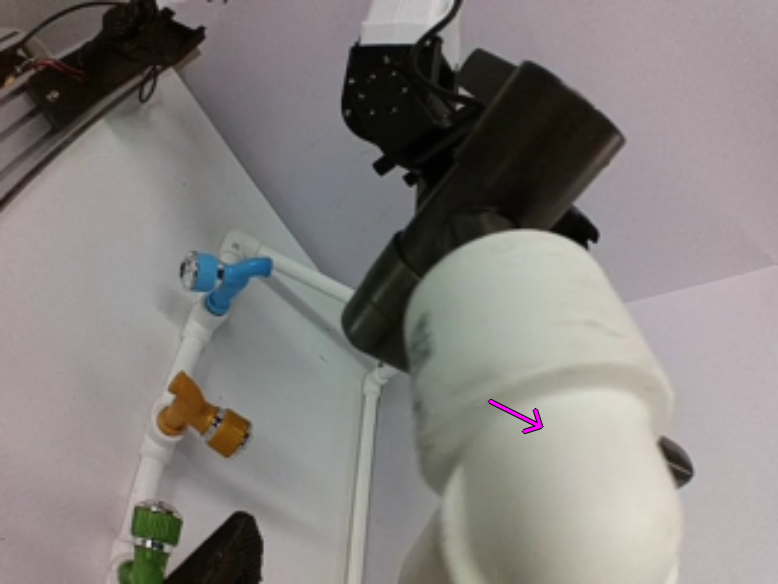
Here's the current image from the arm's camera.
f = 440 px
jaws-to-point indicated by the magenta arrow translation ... 12 millimetres to the right / 58 millimetres up / 28 millimetres back
